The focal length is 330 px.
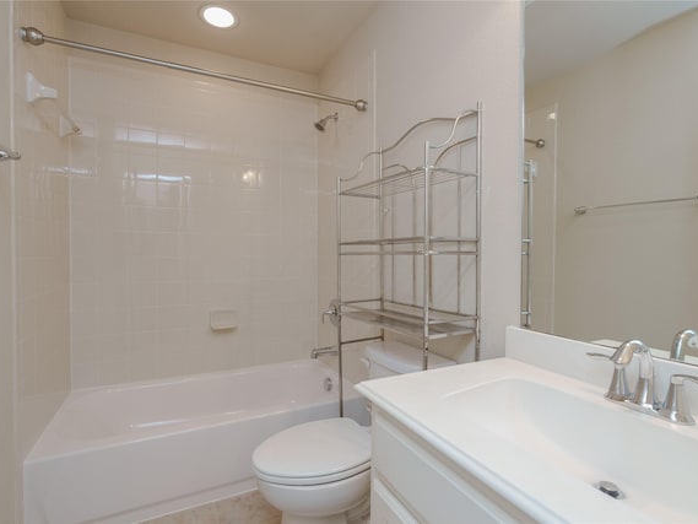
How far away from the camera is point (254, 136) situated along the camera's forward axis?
2.29 meters

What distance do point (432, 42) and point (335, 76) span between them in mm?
970

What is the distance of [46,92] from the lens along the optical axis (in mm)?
1339

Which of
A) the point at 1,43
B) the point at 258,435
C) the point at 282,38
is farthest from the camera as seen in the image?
the point at 282,38

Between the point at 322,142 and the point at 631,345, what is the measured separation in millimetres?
2156

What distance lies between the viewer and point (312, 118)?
2.46 meters

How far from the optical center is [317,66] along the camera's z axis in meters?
2.36

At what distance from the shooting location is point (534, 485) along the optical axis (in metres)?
0.48

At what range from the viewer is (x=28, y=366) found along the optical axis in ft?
4.19

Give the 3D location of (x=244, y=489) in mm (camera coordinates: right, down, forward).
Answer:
(-509, 1100, 1607)

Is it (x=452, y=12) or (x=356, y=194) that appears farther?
(x=356, y=194)

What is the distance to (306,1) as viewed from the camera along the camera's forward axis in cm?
170

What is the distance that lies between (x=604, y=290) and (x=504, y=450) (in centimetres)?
59

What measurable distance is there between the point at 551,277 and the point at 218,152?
6.63ft

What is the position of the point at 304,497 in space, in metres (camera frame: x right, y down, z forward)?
(-0.15, 0.79, 1.13)

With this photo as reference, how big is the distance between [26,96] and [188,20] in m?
0.96

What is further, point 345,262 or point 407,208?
point 345,262

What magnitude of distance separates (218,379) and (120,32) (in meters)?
2.19

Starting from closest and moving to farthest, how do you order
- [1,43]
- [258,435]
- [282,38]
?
[1,43] → [258,435] → [282,38]

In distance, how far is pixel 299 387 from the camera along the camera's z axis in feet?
7.69

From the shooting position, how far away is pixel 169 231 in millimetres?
2071

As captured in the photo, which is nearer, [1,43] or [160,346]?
[1,43]

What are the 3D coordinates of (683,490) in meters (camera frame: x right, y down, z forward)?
(0.57, 0.39, 0.59)
